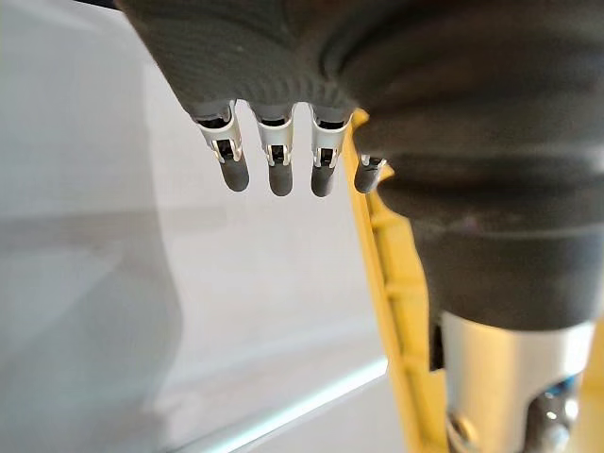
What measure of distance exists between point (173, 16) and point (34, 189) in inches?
30.29

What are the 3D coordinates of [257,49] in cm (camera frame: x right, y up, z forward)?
(-1.2, 4.3, 6.7)

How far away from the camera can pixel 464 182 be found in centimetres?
7.9

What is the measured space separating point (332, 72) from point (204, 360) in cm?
79.7

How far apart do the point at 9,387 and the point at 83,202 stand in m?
0.38

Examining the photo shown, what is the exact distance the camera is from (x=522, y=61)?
8.1cm

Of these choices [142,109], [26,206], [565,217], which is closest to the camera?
[565,217]

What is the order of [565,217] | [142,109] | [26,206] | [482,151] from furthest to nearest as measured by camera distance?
[142,109] > [26,206] > [565,217] > [482,151]

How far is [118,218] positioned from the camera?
0.68 meters

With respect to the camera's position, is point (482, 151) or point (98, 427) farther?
point (98, 427)

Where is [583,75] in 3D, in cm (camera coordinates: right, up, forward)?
(8.3, 4.8, 8.5)

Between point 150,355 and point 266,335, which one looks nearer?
point 150,355

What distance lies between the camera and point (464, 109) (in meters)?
0.07

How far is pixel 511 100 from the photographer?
0.07 meters

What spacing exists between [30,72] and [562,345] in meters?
0.99

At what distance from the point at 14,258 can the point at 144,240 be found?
0.23 metres

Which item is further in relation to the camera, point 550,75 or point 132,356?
point 132,356

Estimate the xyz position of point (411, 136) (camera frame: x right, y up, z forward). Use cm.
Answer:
(2.7, 2.6, 7.5)

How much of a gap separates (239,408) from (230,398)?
3.7 centimetres

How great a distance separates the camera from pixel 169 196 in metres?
0.75

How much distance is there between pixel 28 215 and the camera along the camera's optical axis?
23.11 inches

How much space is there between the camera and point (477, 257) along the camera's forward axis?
9.6 centimetres

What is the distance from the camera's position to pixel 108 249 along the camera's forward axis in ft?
2.15
